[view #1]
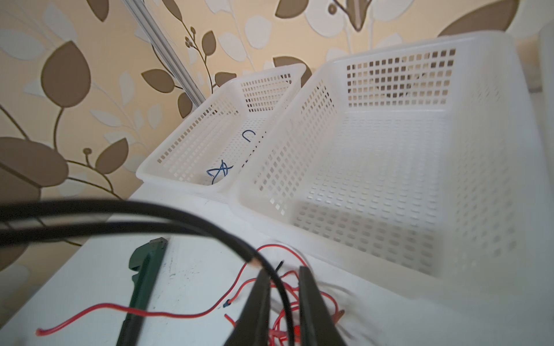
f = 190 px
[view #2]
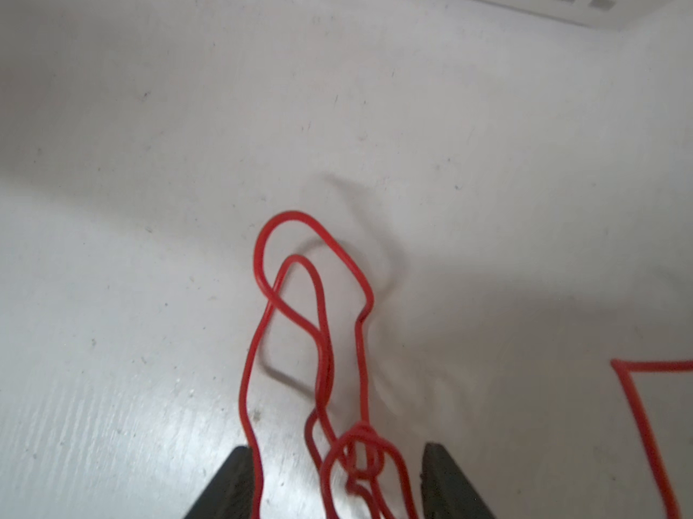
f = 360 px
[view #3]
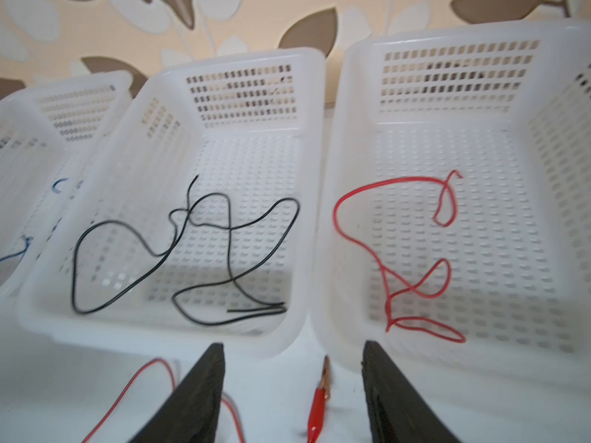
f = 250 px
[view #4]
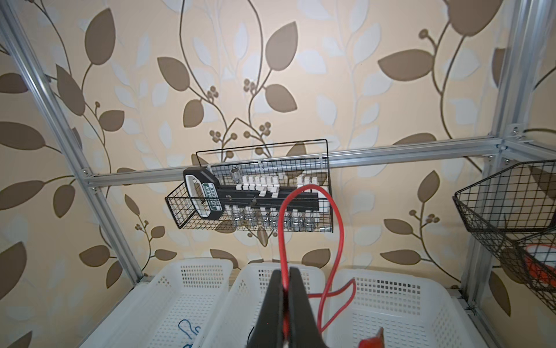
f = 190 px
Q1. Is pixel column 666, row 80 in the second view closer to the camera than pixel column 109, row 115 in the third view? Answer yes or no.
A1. Yes.

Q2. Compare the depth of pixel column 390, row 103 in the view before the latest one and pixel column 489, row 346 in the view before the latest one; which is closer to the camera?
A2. Pixel column 489, row 346 in the view before the latest one.

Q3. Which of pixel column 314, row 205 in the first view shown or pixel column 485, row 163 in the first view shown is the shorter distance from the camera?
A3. Pixel column 485, row 163 in the first view shown.

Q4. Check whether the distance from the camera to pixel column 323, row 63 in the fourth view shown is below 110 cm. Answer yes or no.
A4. Yes.

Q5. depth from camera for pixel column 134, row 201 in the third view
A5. 31.6 cm.

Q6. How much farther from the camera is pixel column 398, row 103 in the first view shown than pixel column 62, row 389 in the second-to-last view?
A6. 8.0 cm.

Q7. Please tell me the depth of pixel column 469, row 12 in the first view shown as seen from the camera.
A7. 29.8 cm.

